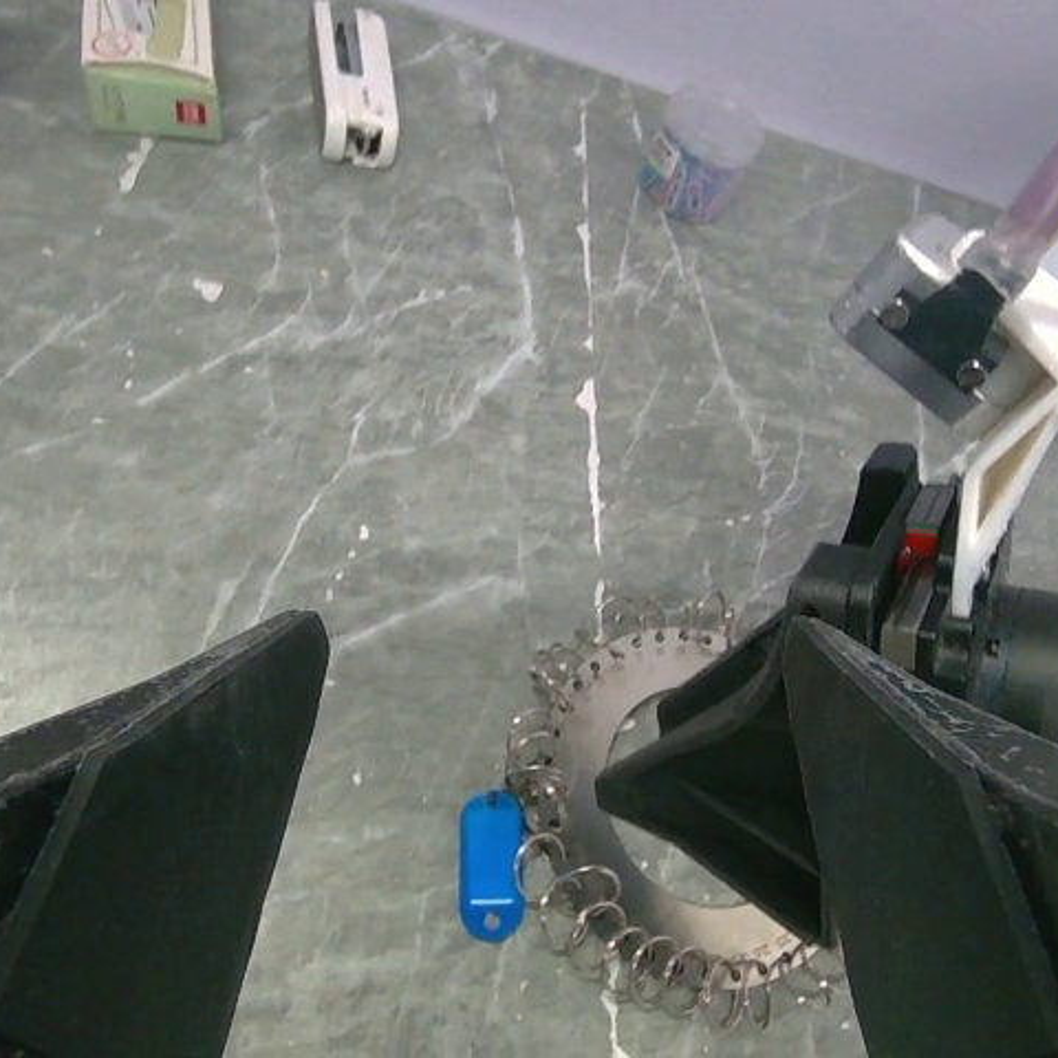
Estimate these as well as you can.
<question>Do you know how wide the tiny blue-tagged key at 492,821 is?
a: 1.9 cm
b: 7.6 cm
c: 15.3 cm
d: 3.8 cm</question>
<answer>a</answer>
<question>Compute the real length of the tiny blue-tagged key at 492,821.
a: 4.9 cm
b: 10.6 cm</question>
<answer>a</answer>
<question>Of the tiny blue-tagged key at 492,821 and the white stapler at 351,65, which lies nearer to the camera?
a: the tiny blue-tagged key
b: the white stapler</question>
<answer>a</answer>
